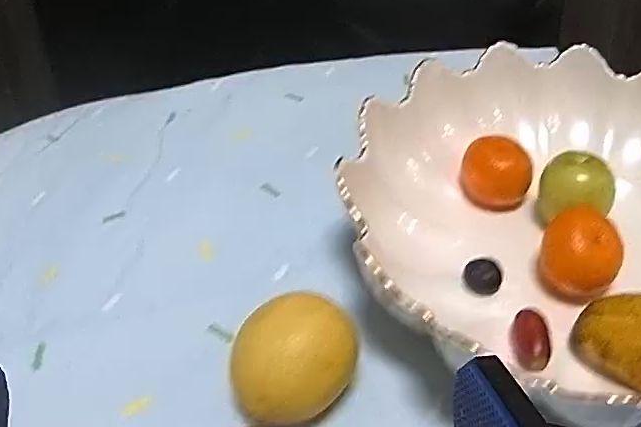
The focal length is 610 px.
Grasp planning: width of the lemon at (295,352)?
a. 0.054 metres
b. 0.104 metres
a.
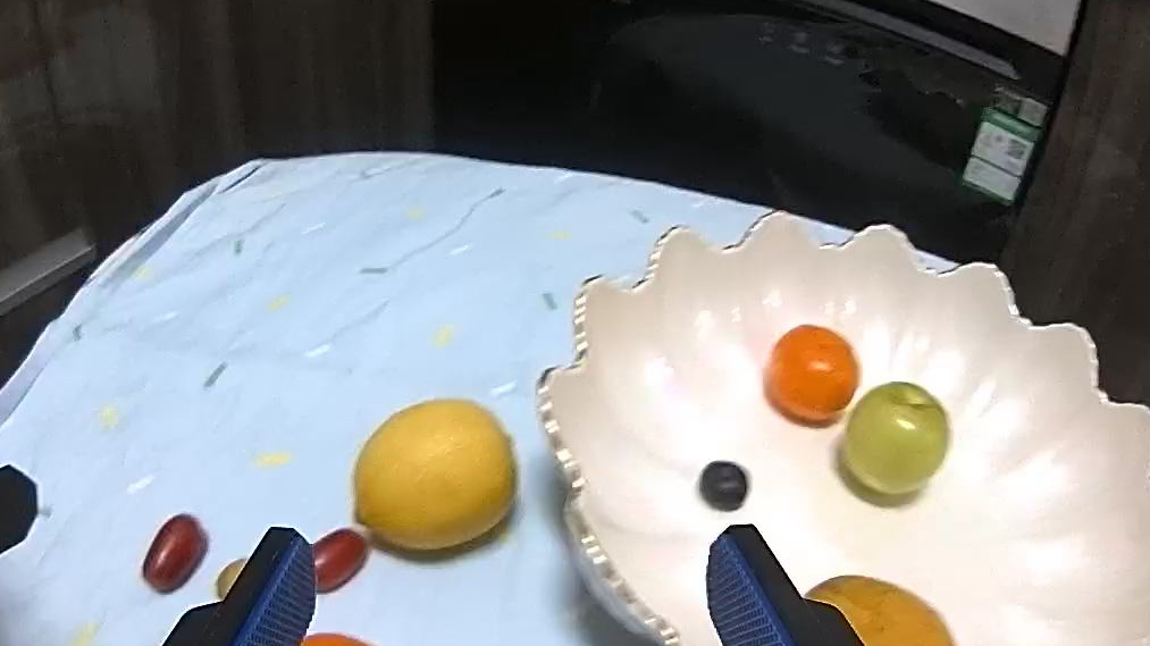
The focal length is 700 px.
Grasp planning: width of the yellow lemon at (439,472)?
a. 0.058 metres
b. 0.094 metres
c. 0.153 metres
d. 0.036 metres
a.
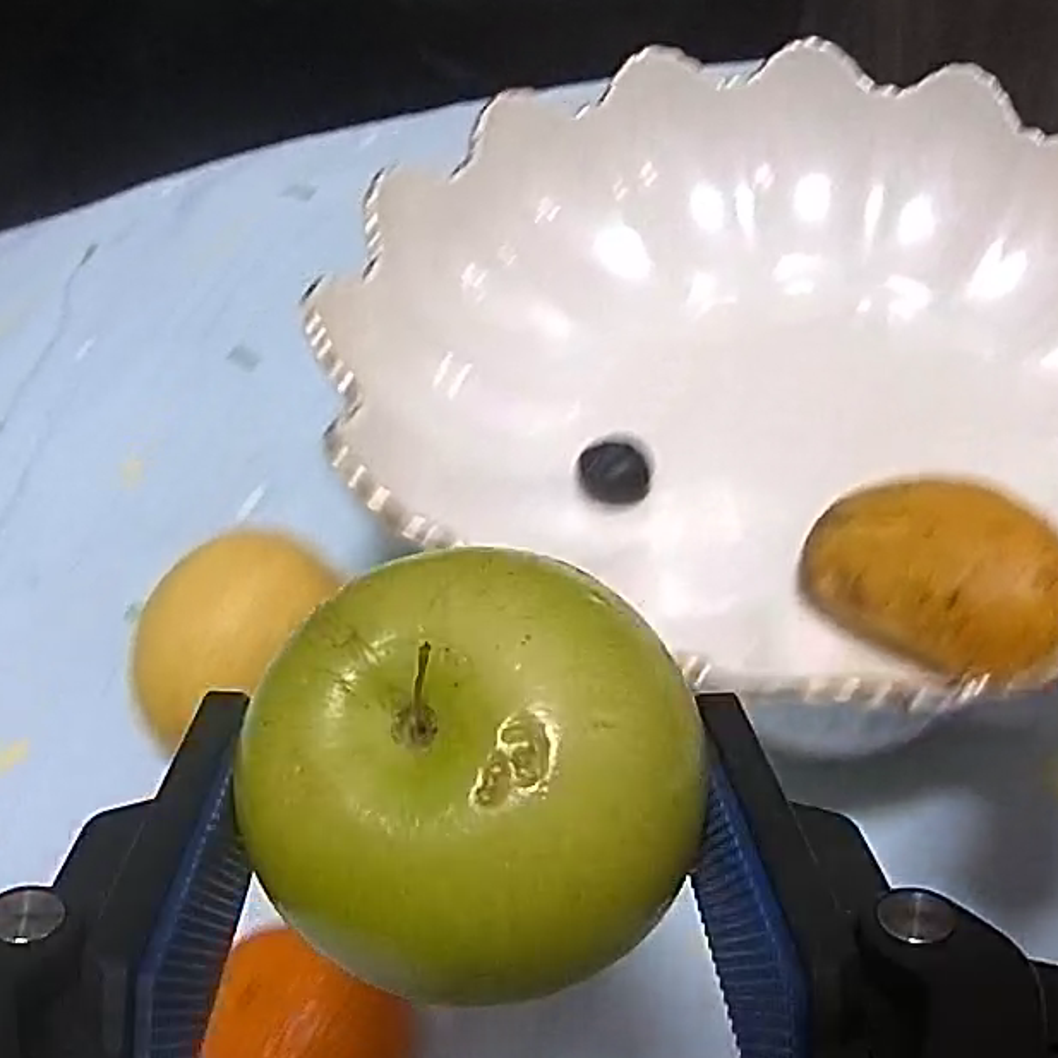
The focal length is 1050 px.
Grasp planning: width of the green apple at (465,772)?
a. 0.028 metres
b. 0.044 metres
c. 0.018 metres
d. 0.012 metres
b.
